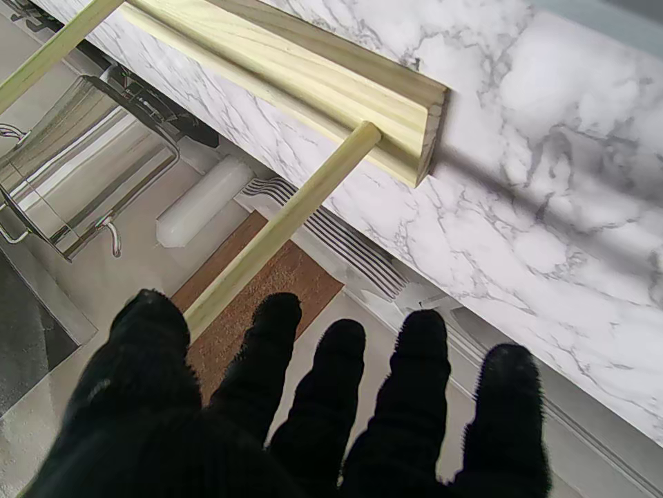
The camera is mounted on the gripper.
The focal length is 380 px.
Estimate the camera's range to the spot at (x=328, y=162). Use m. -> 0.223
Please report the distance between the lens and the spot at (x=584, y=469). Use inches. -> 17.1
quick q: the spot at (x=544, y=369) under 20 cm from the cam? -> No
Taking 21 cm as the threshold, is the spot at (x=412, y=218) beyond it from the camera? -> Yes
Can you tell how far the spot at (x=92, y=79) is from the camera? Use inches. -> 24.5
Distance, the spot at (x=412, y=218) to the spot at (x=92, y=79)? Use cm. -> 62.6
